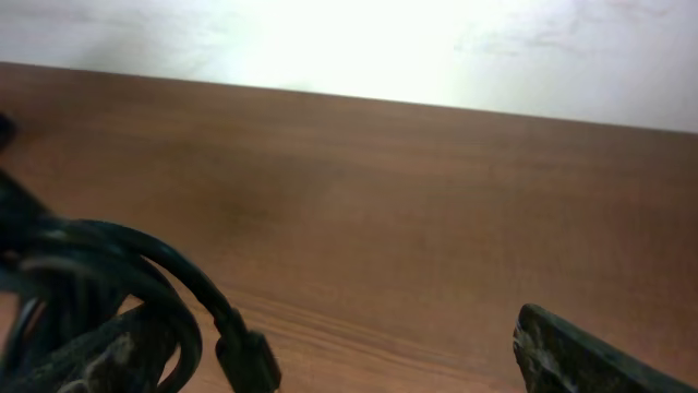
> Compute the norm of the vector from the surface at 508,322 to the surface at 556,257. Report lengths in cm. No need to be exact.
11 centimeters
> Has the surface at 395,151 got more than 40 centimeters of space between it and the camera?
yep
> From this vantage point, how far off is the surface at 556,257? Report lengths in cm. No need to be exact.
46 centimeters
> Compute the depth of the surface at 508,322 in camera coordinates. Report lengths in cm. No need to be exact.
42 centimeters
